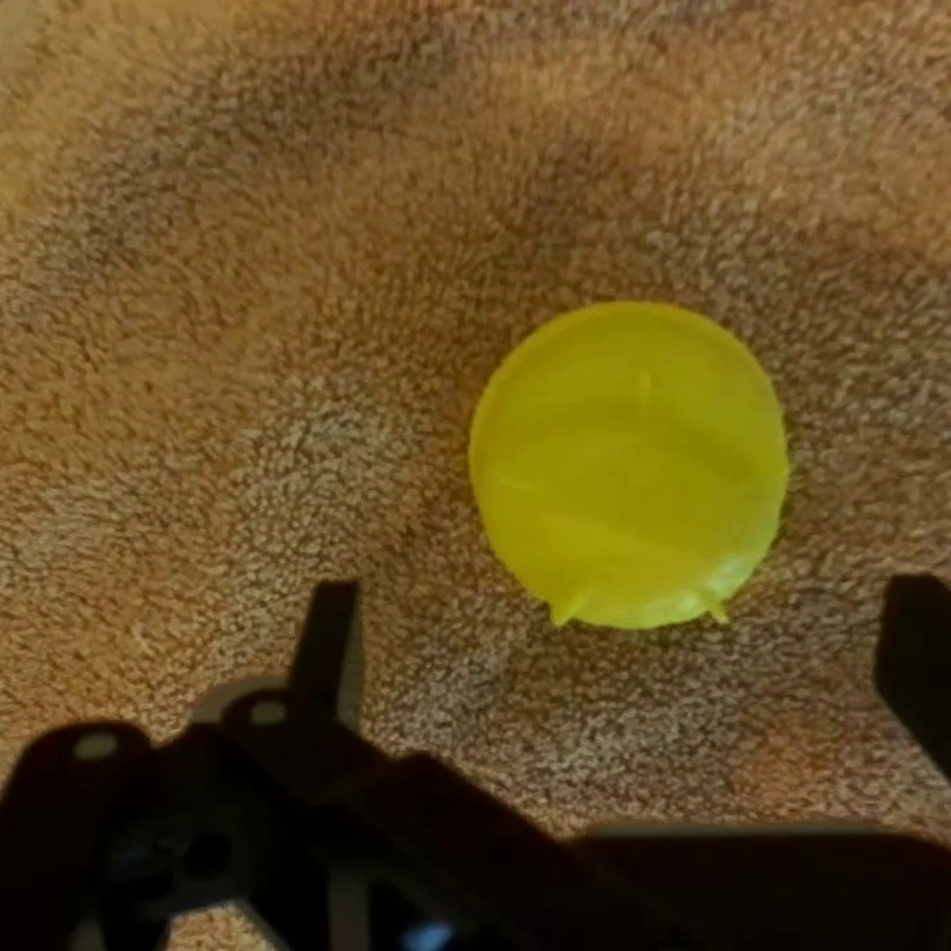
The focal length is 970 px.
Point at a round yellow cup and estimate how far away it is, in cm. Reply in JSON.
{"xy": [628, 462], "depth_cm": 17.1}
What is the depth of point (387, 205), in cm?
17.9
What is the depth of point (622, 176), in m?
0.17
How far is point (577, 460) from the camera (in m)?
0.17
